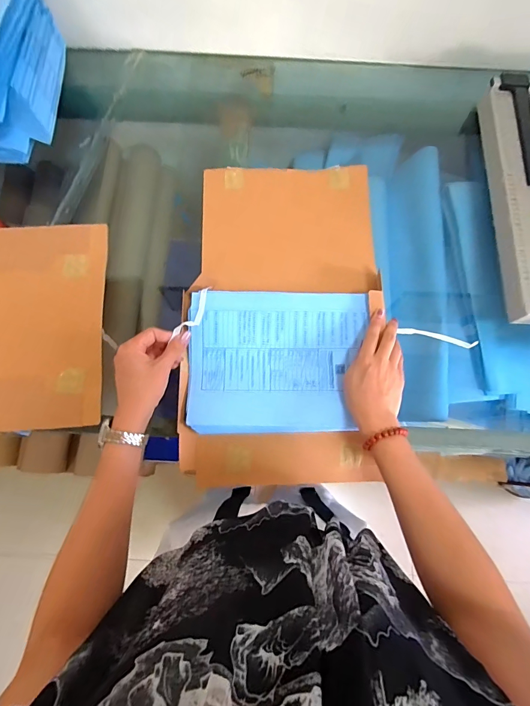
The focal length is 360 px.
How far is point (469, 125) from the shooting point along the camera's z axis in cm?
77.8

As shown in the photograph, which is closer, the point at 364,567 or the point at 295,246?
the point at 364,567

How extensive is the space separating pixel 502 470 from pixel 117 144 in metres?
1.576

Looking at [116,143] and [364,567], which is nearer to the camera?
[364,567]

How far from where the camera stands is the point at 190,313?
1.759 feet

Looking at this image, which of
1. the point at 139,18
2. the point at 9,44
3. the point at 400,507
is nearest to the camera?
the point at 400,507

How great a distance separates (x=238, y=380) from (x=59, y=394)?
24.5cm

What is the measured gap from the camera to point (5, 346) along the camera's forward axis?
487 millimetres

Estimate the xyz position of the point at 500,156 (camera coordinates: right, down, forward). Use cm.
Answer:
(43.5, -36.4, 66.2)

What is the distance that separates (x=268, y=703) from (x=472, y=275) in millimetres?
741

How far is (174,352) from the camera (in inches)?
18.52

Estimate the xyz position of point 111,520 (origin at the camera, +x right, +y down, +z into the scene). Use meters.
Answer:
(-0.173, 0.189, 0.404)

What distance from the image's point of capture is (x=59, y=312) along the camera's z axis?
503mm

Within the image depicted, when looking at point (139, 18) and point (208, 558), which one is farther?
point (139, 18)

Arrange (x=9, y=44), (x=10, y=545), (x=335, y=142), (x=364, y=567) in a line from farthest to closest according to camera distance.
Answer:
(x=10, y=545), (x=335, y=142), (x=9, y=44), (x=364, y=567)

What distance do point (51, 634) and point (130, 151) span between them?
3.562ft

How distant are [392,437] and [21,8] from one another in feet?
2.835

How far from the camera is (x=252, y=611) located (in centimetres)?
25.1

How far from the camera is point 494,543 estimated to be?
1.486m

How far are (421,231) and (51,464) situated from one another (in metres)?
0.950

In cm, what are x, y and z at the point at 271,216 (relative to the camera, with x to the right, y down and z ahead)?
(1.3, -25.9, 68.1)

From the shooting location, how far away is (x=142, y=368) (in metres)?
0.441

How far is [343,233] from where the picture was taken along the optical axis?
0.667 metres
